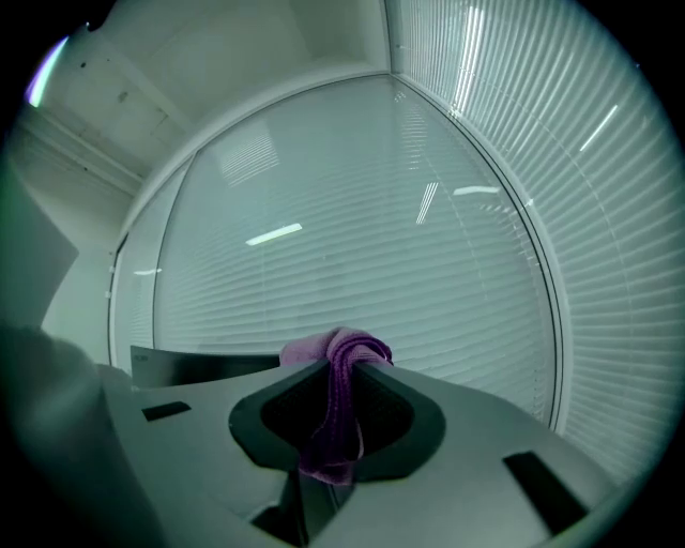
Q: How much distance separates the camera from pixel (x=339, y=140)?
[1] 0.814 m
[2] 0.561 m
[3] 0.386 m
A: [3] 0.386 m
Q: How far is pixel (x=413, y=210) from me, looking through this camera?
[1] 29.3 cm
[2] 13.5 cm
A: [1] 29.3 cm
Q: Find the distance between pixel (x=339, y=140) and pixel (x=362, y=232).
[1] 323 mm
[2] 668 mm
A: [1] 323 mm
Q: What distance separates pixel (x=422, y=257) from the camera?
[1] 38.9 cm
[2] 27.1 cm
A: [2] 27.1 cm
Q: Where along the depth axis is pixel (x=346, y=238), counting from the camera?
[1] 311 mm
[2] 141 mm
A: [1] 311 mm
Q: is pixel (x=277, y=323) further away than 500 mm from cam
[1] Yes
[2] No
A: [2] No
